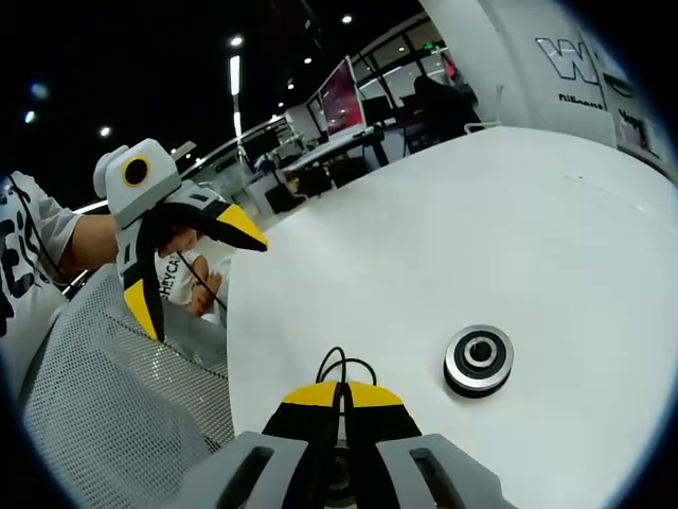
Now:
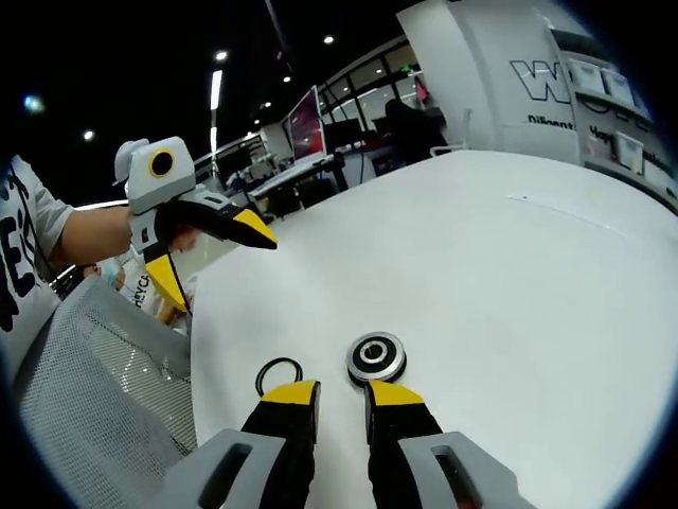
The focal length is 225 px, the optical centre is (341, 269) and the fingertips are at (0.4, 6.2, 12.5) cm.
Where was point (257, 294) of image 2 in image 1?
[297, 280]
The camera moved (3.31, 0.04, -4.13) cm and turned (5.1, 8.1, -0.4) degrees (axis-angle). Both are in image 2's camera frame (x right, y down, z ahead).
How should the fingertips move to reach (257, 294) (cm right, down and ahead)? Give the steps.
Same point in image 1: (297, 280)
Lens distortion: too large to triangulate
Estimated depth ≈ 29.6 cm
Right of the camera ≈ -11.6 cm
Down from the camera ≈ 3.4 cm
Offset = (right, down, depth) - fingertips = (-11.6, 3.4, 29.6) - (0.4, 6.2, 12.5) = (-12.0, -2.8, 17.1) cm
Is that point where the fingertips would close? no
